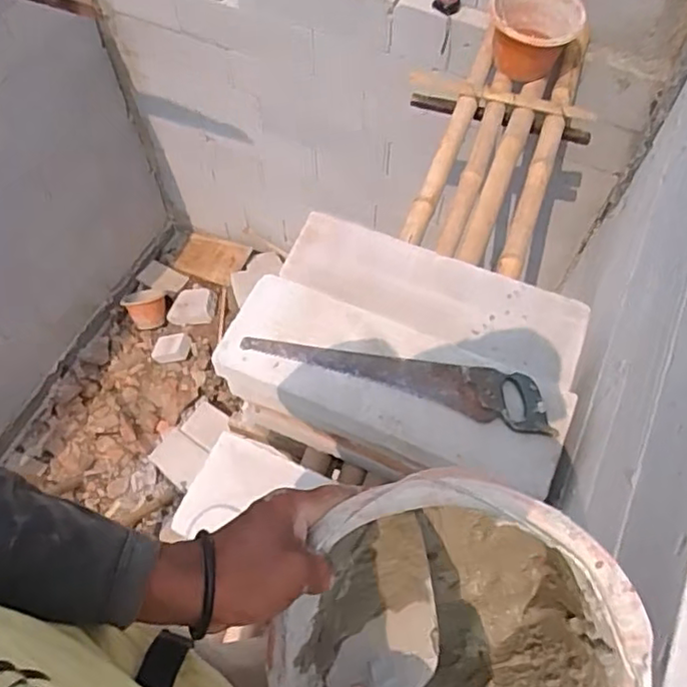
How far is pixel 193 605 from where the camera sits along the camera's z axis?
1.167ft

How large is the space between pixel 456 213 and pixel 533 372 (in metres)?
0.736

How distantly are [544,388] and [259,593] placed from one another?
0.902 meters

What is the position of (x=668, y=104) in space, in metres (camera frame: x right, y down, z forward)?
(1.007, -0.740, 1.975)

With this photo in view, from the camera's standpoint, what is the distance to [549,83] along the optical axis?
1.920 m

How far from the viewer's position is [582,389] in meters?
1.339

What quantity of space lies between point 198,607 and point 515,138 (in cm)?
178.3

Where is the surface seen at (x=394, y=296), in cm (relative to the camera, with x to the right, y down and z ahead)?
(10.3, -9.5, 129.8)

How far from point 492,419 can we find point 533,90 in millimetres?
1287

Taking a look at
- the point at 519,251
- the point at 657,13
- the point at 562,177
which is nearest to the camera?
the point at 519,251

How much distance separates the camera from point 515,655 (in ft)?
1.754

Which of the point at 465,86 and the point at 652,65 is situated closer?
the point at 465,86

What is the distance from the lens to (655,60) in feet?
7.203

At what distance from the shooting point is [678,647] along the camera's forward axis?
0.470m

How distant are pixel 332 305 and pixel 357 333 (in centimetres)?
8.0

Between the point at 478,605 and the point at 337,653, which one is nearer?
the point at 337,653

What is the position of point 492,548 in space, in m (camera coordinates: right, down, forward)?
(0.130, 0.178, 0.555)

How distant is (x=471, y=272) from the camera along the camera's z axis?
52.10 inches

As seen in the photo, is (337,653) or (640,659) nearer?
(640,659)

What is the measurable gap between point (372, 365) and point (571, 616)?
0.669m

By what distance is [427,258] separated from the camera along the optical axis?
1.344 meters

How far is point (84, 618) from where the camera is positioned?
34.9 centimetres

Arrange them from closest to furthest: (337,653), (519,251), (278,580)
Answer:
(278,580) < (337,653) < (519,251)
